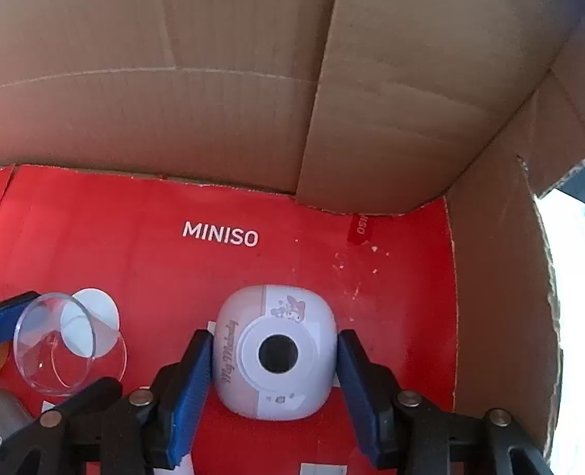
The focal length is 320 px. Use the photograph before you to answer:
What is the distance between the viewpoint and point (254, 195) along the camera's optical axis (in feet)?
0.493

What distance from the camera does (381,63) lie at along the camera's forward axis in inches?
3.14

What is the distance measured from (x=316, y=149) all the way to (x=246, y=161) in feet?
0.104

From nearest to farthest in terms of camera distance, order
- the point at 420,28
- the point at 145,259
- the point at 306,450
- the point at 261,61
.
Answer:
the point at 420,28, the point at 261,61, the point at 306,450, the point at 145,259

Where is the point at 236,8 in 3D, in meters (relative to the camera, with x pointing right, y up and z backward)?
(-0.014, 0.063, -0.070)

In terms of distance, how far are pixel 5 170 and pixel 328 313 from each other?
20.7 cm

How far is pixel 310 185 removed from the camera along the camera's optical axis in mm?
137

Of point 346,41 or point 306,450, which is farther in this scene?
point 306,450

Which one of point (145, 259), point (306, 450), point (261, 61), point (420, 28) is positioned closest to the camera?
point (420, 28)

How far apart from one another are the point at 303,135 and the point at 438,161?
0.053 meters

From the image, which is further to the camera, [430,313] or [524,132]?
[430,313]

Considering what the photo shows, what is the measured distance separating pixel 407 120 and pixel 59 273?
0.162 m

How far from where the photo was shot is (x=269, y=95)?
0.324 ft

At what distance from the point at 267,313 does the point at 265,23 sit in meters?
0.092

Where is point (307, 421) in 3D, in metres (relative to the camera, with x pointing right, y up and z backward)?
(0.007, -0.075, -0.115)

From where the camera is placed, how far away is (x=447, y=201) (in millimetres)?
132

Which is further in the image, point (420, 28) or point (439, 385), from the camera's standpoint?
point (439, 385)

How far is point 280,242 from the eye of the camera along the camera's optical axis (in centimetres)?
14.4

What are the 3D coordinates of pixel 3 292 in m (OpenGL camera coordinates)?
(-0.148, -0.026, -0.112)

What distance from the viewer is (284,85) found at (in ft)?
0.309

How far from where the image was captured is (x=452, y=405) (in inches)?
3.78

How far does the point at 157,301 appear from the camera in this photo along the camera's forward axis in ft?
0.417

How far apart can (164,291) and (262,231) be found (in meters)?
0.051
